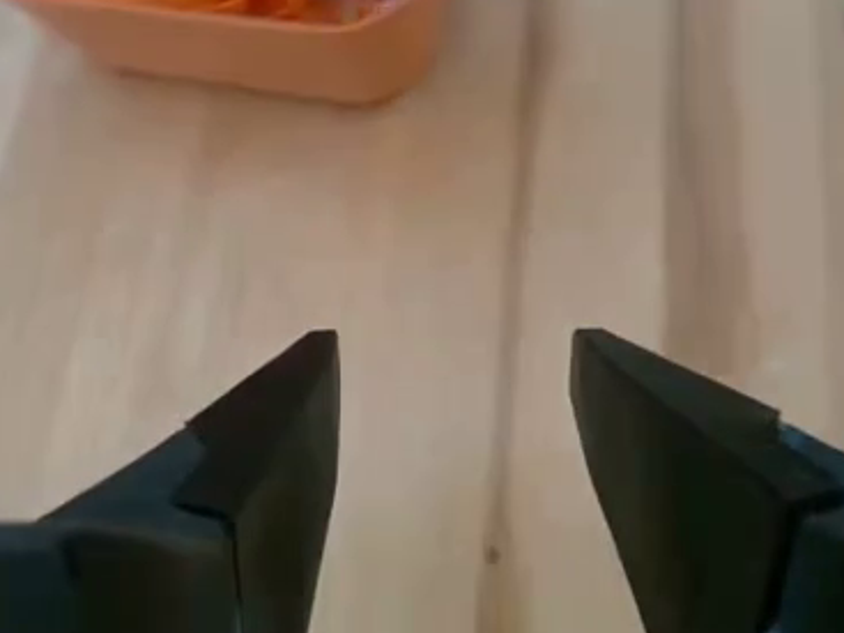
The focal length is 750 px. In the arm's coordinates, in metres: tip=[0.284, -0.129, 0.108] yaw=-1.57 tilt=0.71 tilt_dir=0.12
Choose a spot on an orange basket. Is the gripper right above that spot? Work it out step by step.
Orange basket: at (355, 63)
Going straight down, the gripper lands at: (459, 446)
Offset right in the image ≈ -0.026 m
Offset up in the image ≈ 0.106 m
Image right, in the arm's axes = (cos(yaw), sin(yaw)) = (cos(-1.57), sin(-1.57)) = (0.001, -1.000)
Image up, in the arm's axes = (-sin(yaw), cos(yaw)) = (1.000, 0.001)
Move = offset right · image right + offset up · image up = -0.026 · (0.001, -1.000) + 0.106 · (1.000, 0.001) = (0.106, 0.026) m
Goal = tip + move = (0.284, -0.129) + (0.106, 0.026) = (0.390, -0.103) m
Distance to move = √(0.106² + 0.026²) = 0.109 m
Lined up (within 0.02 m)? 0.109 ≥ 0.02, so no
